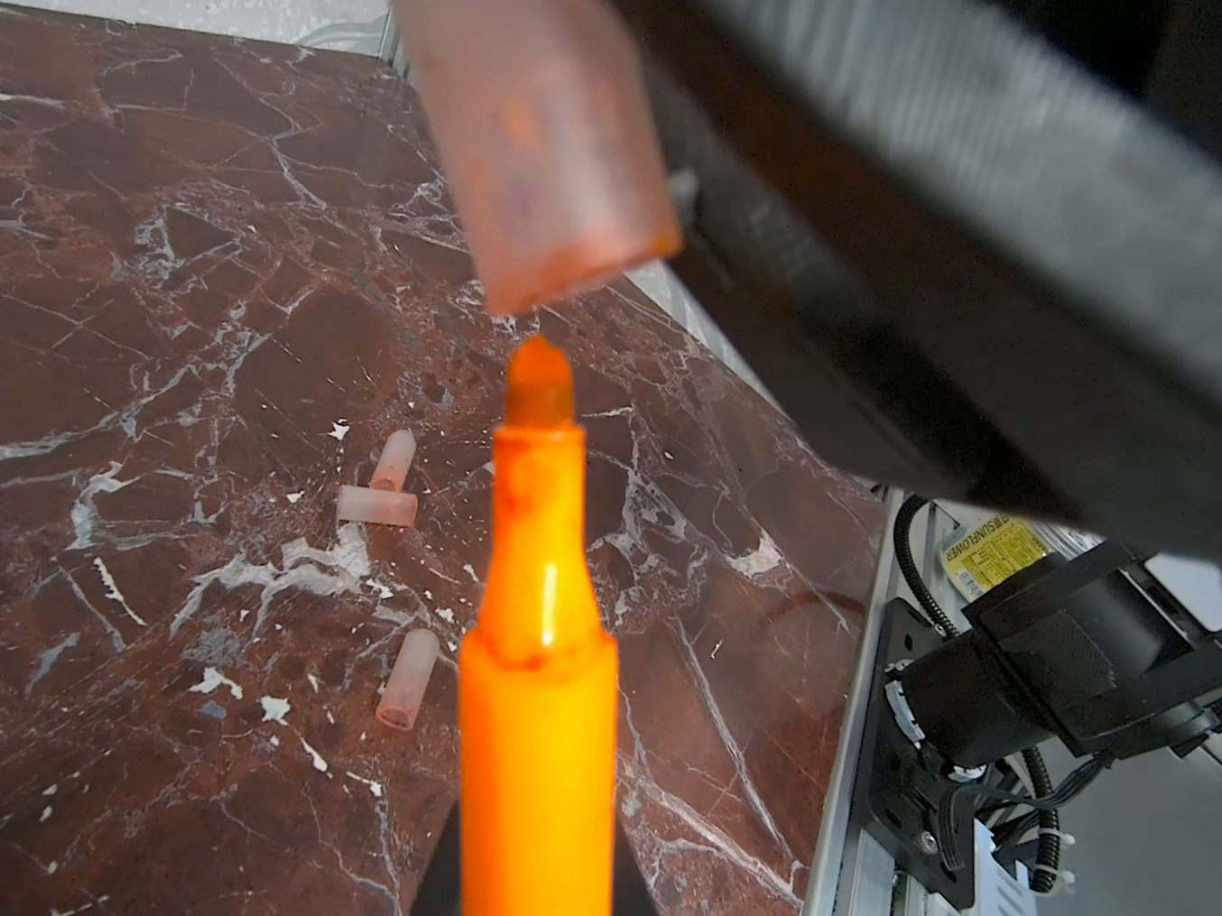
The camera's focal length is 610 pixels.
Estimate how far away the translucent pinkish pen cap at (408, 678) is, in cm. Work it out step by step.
Actual size ≈ 4.1 cm
Edge pixels: (391, 727), (426, 629)
Size in pixels = √((426 - 391)² + (727 - 629)²) = 104 px
Depth = focal length · actual size / size in pixels = 610 · 4.1 / 104 = 24.0 cm
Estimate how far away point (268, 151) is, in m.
0.458
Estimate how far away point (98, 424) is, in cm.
26.1
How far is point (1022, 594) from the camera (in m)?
0.307
